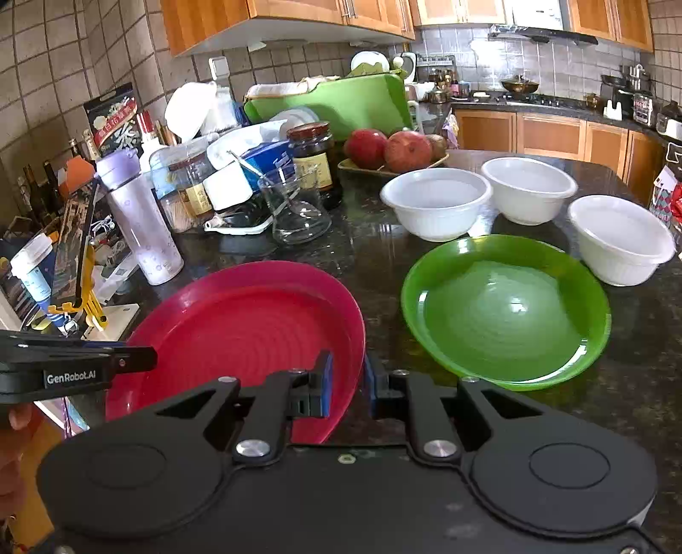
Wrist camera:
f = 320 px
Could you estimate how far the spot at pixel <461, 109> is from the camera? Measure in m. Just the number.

2.130

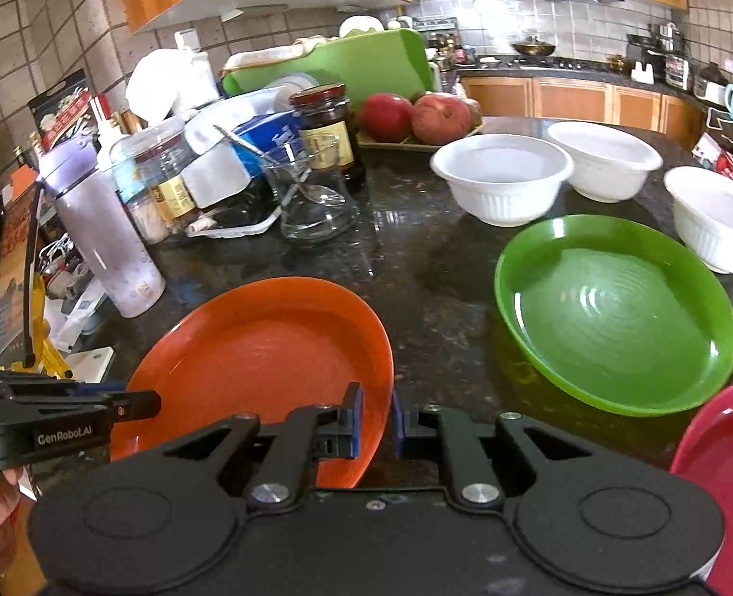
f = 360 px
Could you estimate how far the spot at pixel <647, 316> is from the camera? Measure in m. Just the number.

0.191

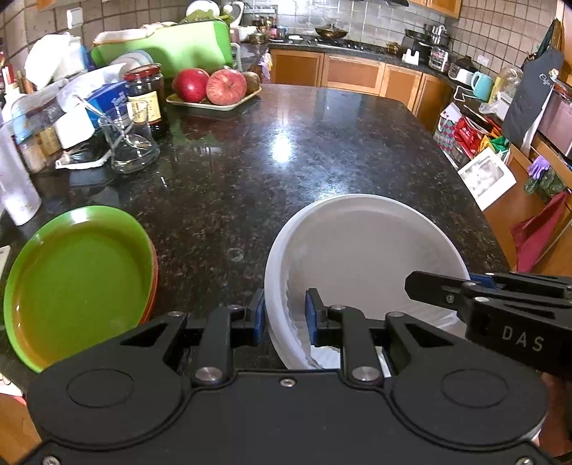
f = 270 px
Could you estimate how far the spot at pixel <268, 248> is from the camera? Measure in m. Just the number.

0.265

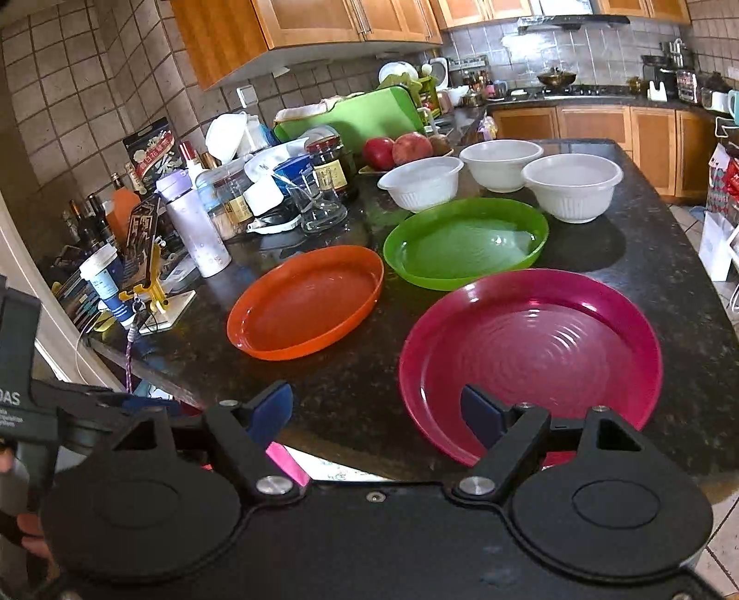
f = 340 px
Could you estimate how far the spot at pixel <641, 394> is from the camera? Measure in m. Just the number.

0.164

